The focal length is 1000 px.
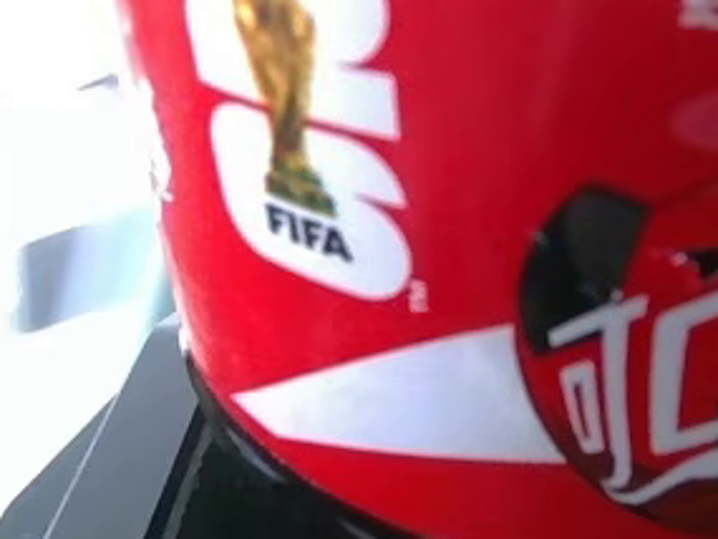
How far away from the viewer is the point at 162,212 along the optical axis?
62 mm

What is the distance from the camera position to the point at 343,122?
0.165ft

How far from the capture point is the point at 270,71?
51 millimetres

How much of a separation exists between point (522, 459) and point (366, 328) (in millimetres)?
11

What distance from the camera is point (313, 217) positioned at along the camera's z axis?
0.176ft

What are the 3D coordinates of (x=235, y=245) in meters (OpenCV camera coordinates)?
(-0.007, -0.001, 0.057)

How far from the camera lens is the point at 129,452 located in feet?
0.230

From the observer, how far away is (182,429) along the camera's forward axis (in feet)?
0.233

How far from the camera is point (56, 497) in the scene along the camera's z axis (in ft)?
0.224

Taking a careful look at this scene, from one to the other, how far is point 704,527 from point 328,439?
0.071 ft

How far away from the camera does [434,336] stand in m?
0.052

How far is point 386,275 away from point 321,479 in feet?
0.048

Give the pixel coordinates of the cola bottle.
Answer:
[618, 220]

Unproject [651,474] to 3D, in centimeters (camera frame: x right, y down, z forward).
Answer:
(1.6, 1.1, 5.3)
